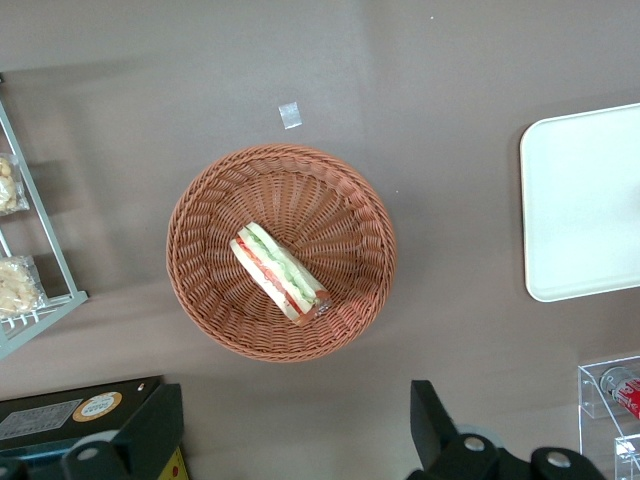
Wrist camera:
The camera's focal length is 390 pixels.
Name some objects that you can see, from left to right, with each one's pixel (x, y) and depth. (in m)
1. plastic wrapped bread: [12, 193]; 0.487 m
2. plastic wrapped bread: [21, 290]; 0.499 m
3. light blue metal rack: [66, 273]; 0.547 m
4. clear tape piece: [290, 115]; 0.512 m
5. wrapped sandwich: [298, 294]; 0.451 m
6. brown wicker basket: [313, 202]; 0.528 m
7. white tray: [581, 172]; 0.537 m
8. clear acrylic container: [609, 433]; 0.648 m

